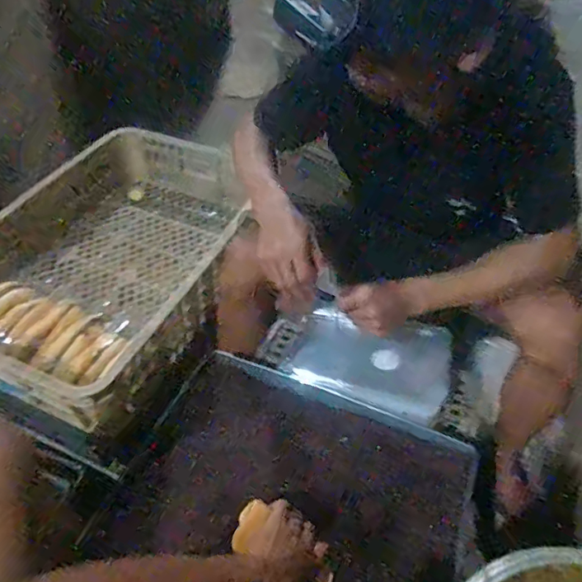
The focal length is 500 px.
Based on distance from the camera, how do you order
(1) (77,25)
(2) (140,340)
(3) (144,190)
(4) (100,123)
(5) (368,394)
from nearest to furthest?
(2) (140,340) → (5) (368,394) → (1) (77,25) → (4) (100,123) → (3) (144,190)

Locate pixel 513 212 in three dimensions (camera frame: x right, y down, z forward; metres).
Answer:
(0.314, -0.111, 0.705)

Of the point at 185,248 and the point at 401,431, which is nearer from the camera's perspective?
the point at 401,431

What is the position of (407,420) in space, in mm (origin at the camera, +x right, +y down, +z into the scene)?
(196, 218, 840)

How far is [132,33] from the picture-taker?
1031mm

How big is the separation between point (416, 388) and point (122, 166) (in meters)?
0.83

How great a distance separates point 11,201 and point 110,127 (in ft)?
0.88

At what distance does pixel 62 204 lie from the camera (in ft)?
3.63

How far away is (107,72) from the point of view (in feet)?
3.42

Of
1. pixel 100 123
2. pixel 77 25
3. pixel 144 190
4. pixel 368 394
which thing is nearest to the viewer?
pixel 368 394

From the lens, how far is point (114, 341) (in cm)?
81.9

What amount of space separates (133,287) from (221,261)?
9.00 inches

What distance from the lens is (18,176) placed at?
997mm

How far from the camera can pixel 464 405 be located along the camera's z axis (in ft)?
2.96

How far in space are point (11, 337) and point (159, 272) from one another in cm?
31.4

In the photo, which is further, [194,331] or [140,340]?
[194,331]

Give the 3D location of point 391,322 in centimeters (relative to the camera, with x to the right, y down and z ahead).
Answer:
(15.0, 4.7, 74.9)

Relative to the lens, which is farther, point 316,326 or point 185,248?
point 185,248

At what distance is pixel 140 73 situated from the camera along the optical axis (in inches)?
42.66

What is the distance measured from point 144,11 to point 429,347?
0.87 m

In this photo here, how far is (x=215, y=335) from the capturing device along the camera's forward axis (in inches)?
37.86

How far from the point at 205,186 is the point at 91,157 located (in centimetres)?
25.9

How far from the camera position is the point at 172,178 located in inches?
46.76
